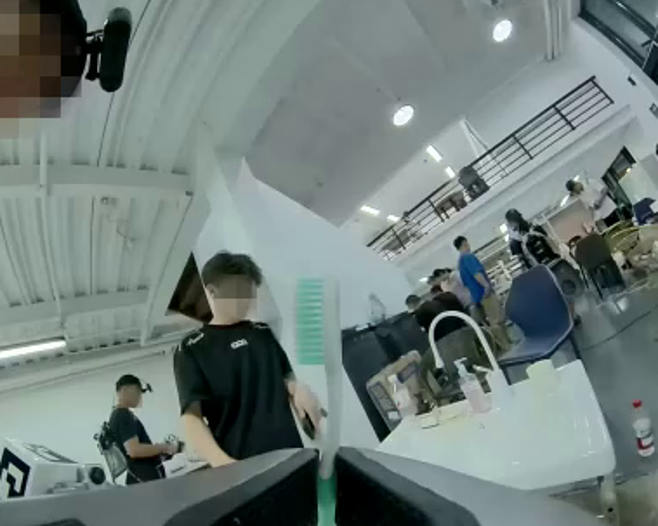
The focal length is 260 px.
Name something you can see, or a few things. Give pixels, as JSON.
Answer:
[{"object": "toothbrush", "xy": [316, 356]}]

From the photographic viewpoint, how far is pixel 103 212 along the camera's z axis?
68.04 inches

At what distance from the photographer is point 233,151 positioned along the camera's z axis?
171.0 cm

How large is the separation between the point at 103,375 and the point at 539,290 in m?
5.098

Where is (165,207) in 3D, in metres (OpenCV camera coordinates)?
(-1.376, -0.521, 2.066)

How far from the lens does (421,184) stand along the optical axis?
6.974 meters

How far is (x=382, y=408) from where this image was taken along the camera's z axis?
4.323 feet

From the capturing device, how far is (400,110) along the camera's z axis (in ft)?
18.320

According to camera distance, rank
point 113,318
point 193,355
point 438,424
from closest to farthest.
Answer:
point 438,424 → point 193,355 → point 113,318

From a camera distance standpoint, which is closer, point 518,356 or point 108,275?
point 518,356

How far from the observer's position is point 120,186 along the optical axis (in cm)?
151.4

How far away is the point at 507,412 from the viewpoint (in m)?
0.610

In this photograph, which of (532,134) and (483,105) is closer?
(532,134)

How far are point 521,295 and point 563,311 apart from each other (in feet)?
1.016

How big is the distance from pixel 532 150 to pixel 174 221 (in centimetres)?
651.2

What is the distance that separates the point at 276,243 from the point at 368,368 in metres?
0.989

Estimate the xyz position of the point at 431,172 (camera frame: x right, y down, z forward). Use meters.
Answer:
(2.678, -2.461, 6.784)

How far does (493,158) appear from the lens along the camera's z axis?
5480 mm
